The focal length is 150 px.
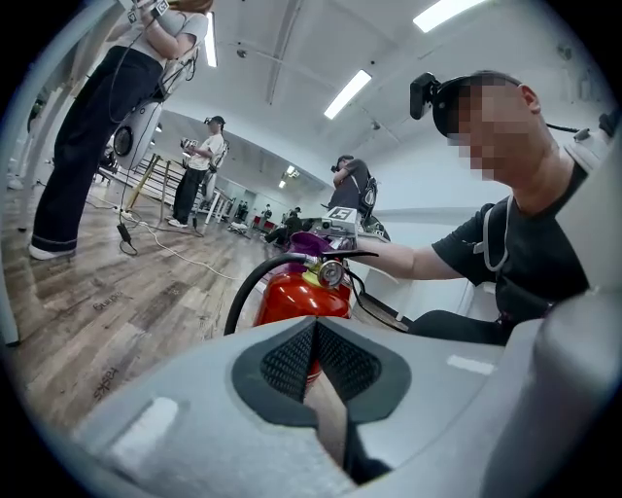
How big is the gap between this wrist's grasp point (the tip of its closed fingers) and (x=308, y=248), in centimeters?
13.7

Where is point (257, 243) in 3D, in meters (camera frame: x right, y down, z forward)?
(-1.256, -0.044, 3.208)

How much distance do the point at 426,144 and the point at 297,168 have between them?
9.379 ft

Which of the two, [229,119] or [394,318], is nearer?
[394,318]

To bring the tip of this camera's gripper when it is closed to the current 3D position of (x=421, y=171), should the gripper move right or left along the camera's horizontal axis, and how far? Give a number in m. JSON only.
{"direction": "right", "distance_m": 1.653}

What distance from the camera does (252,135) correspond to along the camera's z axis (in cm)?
290.8

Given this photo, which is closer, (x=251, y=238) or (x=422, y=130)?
(x=422, y=130)

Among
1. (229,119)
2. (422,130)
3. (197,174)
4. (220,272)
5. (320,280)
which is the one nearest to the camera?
(320,280)

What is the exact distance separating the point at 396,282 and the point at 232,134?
448.4 cm

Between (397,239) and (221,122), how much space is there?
3.031 metres

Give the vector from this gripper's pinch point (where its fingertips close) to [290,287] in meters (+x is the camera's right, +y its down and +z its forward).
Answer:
(-0.035, -0.002, 0.064)

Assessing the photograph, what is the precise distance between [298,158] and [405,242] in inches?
121.88

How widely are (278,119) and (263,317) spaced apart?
4.422m

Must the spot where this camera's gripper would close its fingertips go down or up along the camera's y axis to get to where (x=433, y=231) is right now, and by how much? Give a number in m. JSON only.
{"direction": "up", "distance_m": 0.225}

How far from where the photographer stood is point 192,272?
788 millimetres

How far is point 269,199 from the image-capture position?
477.8 cm

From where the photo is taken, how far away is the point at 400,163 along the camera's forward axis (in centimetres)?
224.5

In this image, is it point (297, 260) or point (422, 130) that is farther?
point (422, 130)

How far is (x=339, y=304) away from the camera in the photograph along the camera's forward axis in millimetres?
171

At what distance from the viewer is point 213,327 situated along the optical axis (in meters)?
0.486

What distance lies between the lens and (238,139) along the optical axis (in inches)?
115.60

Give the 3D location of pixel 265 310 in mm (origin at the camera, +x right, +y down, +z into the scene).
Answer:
(-58, 81, 170)

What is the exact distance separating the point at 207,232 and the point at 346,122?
11.424ft

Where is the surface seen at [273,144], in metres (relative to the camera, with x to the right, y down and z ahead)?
(-0.950, -2.461, 3.114)

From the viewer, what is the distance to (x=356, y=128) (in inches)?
104.76

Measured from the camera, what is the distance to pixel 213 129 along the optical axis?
144.6 centimetres

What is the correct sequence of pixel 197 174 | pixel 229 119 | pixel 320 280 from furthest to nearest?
pixel 229 119
pixel 197 174
pixel 320 280
